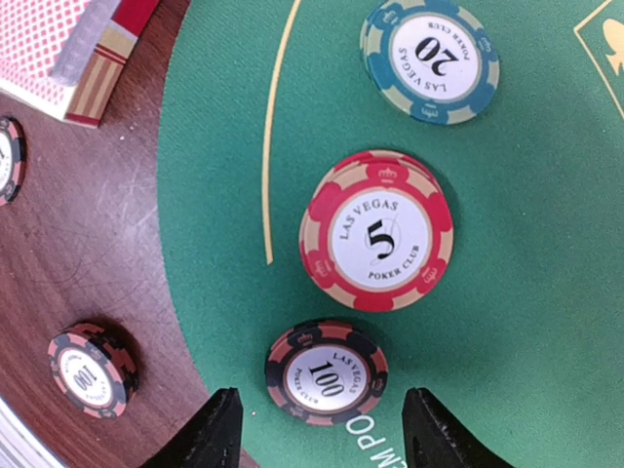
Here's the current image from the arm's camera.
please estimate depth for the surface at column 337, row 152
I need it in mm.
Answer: 94 mm.
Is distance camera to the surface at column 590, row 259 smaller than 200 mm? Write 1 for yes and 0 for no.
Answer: 1
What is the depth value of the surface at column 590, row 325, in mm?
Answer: 102 mm.
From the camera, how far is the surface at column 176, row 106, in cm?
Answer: 9.2 cm.
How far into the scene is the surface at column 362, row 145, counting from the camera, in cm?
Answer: 9.3 cm.
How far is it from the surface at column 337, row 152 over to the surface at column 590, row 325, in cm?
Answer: 12.5 cm.
